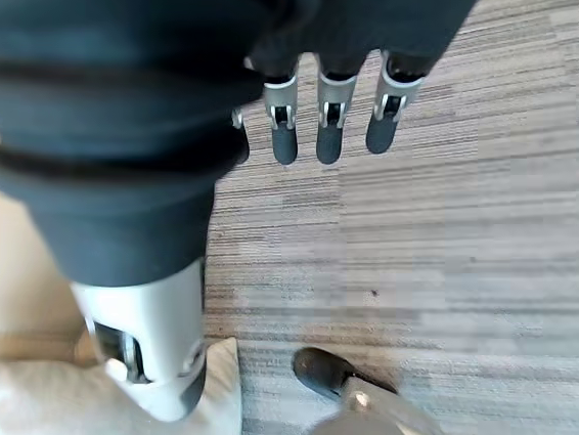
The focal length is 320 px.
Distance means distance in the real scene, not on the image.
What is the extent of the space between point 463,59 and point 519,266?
1.447 ft

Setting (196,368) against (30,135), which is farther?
(196,368)

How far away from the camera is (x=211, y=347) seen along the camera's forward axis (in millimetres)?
619

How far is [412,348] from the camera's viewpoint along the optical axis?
22.06 inches

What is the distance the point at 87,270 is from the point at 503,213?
2.218ft

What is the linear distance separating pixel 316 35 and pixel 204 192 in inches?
1.60

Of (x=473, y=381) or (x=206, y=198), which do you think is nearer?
(x=206, y=198)

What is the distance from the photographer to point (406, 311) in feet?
1.903

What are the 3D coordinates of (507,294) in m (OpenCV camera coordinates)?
(0.357, 0.126, 0.554)

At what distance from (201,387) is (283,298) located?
21.84 inches

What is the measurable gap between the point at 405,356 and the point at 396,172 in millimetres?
344

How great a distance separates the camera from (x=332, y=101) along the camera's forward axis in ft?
0.491

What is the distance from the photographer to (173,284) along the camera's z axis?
0.069m

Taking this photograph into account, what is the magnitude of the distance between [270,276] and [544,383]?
468mm

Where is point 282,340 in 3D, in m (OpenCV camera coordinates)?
(-0.012, 0.236, 0.614)

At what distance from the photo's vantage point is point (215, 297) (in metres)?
0.676

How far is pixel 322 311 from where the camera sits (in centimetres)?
61.3

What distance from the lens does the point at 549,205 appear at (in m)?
0.582

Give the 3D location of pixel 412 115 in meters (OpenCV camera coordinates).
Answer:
(0.257, -0.214, 0.700)

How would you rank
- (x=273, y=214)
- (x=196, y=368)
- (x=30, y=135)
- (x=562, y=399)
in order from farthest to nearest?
(x=273, y=214), (x=562, y=399), (x=196, y=368), (x=30, y=135)

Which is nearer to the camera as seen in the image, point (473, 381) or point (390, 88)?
point (390, 88)

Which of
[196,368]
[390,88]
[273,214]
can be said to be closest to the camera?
[196,368]

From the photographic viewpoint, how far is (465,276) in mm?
575
